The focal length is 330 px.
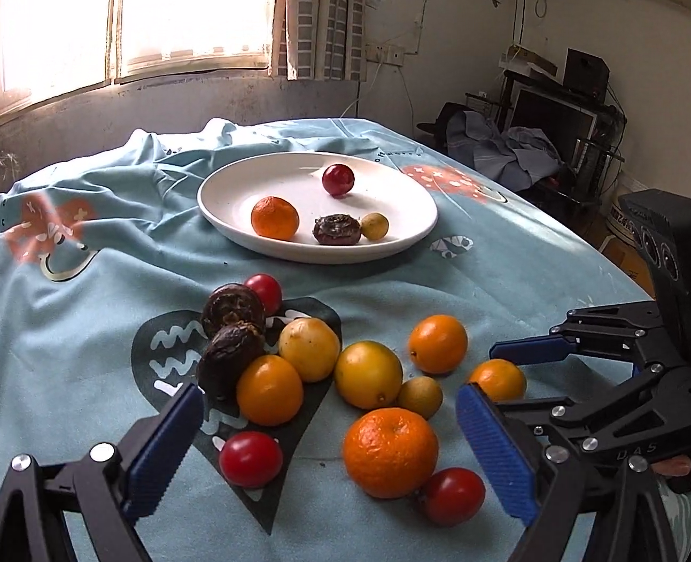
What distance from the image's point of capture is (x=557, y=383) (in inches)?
7.56

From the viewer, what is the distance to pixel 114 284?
226 mm

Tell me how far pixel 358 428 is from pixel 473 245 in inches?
10.03

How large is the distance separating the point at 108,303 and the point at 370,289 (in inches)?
8.25

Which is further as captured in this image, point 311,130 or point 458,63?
point 458,63

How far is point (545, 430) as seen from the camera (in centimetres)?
12.1

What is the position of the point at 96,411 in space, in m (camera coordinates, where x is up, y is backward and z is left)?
(-0.078, -0.144, 0.149)

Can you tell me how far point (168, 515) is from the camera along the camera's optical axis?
0.112 meters

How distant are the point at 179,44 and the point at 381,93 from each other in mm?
814

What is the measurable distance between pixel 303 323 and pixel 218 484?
0.103 m

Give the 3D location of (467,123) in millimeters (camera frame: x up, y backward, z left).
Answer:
(610, -1106, -476)

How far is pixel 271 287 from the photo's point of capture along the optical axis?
22.3cm

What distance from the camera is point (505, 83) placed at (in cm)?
130.2

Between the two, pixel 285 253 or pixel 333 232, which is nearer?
pixel 285 253

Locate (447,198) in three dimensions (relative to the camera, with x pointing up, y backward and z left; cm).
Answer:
(11.2, -42.1, -13.8)

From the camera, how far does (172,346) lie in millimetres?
195

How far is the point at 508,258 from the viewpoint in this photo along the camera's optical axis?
31.8 cm

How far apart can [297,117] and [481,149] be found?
2.280 feet

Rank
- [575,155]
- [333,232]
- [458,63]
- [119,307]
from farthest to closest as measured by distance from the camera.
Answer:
[458,63] → [575,155] → [333,232] → [119,307]

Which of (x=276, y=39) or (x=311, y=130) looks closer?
(x=311, y=130)

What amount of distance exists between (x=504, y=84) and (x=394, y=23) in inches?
27.12

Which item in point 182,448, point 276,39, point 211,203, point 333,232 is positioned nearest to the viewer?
point 182,448

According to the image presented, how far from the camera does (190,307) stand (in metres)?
0.218
